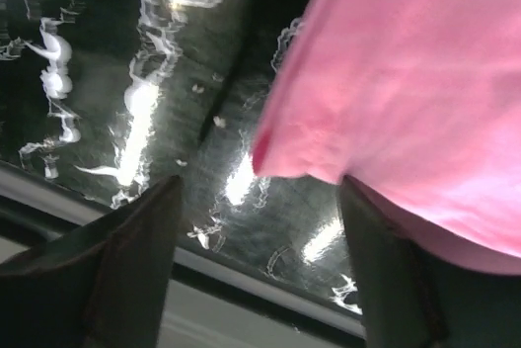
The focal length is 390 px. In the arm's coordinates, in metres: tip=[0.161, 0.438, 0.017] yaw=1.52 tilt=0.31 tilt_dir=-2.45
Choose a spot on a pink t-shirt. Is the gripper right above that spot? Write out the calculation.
Pink t-shirt: at (458, 60)
Spot straight below the gripper: (261, 178)
Error right in the image: about 0.058 m
Error up in the image: about 0.056 m
Image right, in the arm's axes = (cos(yaw), sin(yaw)) = (cos(1.52), sin(1.52)) = (0.051, 0.999)
Image up, in the arm's axes = (-sin(yaw), cos(yaw)) = (-0.999, 0.051)
Move = error right * image right + error up * image up = 0.058 * (0.051, 0.999) + 0.056 * (-0.999, 0.051) = (-0.053, 0.061) m
Goal = tip + move = (0.161, 0.438) + (-0.053, 0.061) = (0.108, 0.499) m
Distance to move = sqrt((-0.053)^2 + 0.061^2) = 0.081 m
Lined up (within 0.02 m)? 0.081 >= 0.02, so no
